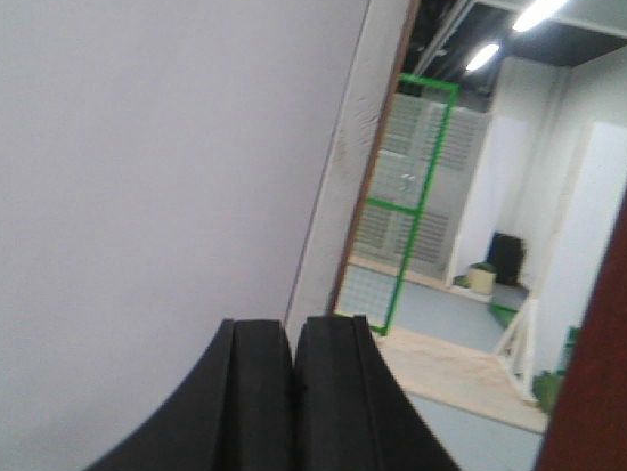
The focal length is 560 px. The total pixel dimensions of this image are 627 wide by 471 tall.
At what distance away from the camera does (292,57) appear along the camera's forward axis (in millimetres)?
477

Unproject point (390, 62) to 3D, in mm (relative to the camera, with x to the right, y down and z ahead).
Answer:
(64, -145, 468)

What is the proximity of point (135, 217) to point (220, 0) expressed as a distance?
0.675ft

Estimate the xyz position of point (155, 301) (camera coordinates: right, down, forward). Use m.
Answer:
(-0.148, 0.062, 0.525)

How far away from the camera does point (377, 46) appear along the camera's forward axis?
0.466 metres

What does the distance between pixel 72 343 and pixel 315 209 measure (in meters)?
0.266

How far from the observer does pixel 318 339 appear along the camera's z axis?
101mm

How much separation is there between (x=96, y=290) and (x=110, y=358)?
68 mm

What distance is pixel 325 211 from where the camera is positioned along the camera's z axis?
1.621 feet

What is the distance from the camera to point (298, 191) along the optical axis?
0.500 meters

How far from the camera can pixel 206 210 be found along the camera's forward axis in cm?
50.7

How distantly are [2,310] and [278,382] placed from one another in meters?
0.526

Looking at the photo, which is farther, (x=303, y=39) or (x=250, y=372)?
(x=303, y=39)

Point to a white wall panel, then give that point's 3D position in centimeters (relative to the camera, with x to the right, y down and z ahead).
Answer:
(132, 170), at (-16.3, -5.9, 50.2)

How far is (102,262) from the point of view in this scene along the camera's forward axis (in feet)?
1.705

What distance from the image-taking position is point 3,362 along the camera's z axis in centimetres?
53.9

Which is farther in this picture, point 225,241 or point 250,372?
point 225,241

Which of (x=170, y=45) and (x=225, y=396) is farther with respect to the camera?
(x=170, y=45)
